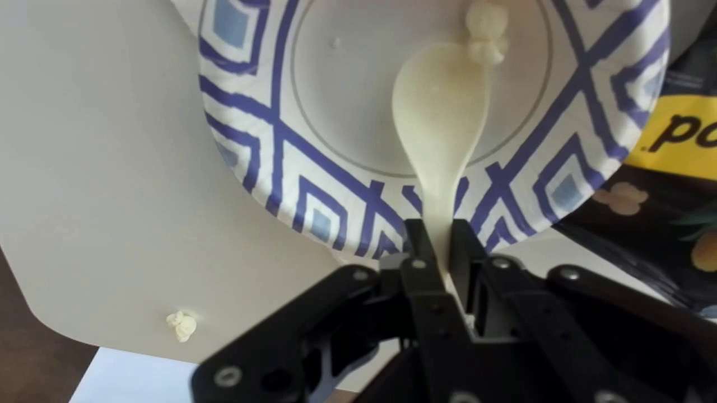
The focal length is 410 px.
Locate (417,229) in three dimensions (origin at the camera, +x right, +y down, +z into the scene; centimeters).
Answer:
(2.1, 1.0, 15.7)

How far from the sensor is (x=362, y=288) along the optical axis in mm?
113

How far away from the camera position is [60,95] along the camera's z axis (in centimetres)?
18.2

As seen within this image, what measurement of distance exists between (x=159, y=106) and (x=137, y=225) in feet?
0.288

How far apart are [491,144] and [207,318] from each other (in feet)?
0.789

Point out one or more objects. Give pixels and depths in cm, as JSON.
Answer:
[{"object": "blue-patterned paper bowl", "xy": [319, 180], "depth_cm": 18.1}, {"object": "cream plastic spoon", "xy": [440, 106], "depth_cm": 16.2}]

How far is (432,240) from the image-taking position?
159 mm

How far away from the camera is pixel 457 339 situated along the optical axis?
0.087 m

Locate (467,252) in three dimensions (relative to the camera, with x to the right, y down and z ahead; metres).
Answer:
(0.036, 0.017, 0.141)

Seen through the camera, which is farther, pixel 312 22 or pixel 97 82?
pixel 97 82

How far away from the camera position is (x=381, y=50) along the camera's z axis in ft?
0.524

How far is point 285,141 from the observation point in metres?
0.166

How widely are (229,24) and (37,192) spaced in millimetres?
179

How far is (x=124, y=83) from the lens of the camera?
0.177 metres

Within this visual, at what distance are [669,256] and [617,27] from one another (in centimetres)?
9.4

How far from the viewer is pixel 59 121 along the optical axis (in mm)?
192

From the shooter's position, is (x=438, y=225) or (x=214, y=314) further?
(x=214, y=314)
